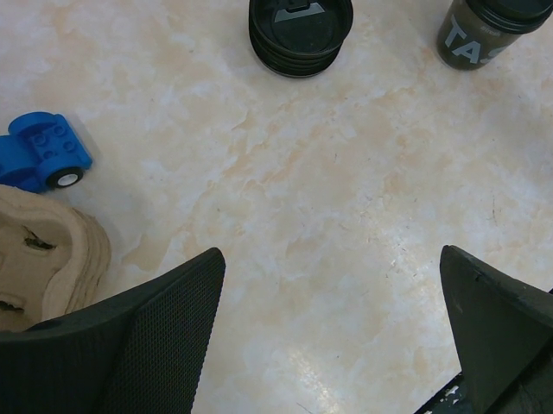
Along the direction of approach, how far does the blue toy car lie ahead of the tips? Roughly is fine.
14 cm along the approach axis.
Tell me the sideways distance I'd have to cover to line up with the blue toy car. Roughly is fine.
Approximately 24 cm to the left.
